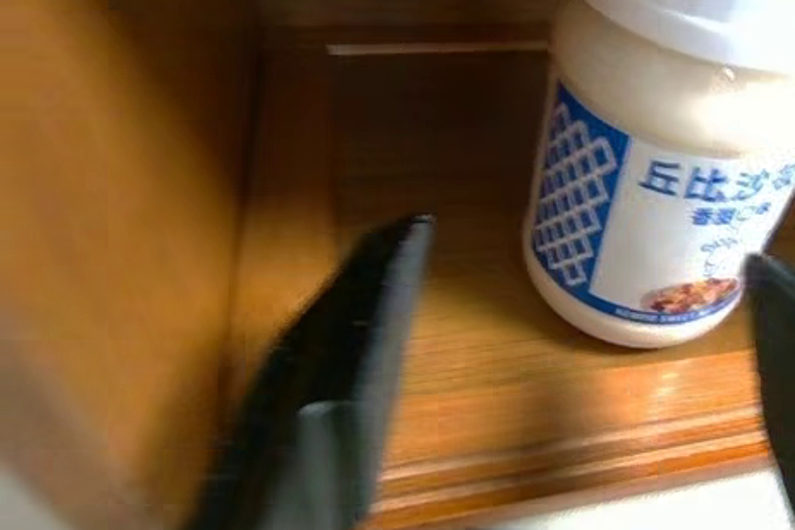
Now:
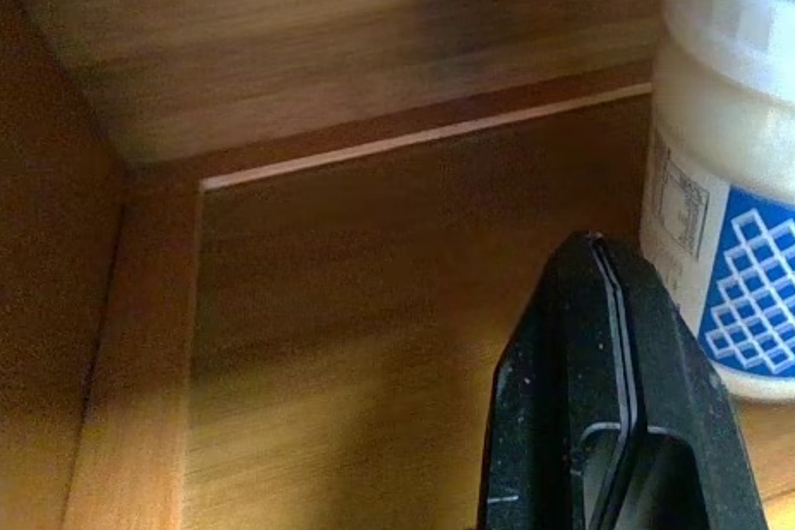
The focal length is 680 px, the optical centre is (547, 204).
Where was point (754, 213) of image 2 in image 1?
moved
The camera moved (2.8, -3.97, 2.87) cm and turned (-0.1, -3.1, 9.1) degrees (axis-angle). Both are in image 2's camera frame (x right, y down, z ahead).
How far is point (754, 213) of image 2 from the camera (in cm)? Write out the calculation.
Same point in image 1: it moved, so can't triangulate
Depth by eye ≈ 11.6 cm
